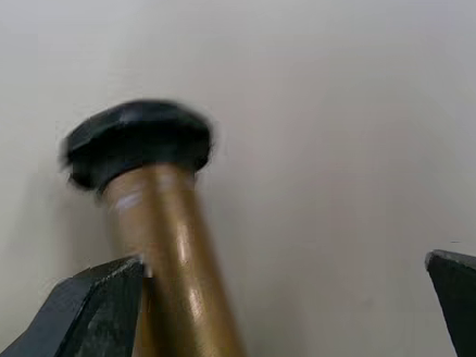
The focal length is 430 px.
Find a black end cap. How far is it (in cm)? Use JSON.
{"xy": [139, 144], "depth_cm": 12.0}
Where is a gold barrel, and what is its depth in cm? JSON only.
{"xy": [186, 324], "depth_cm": 10.2}
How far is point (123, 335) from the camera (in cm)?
8.5
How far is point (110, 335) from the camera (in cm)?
7.8
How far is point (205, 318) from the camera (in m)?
0.103
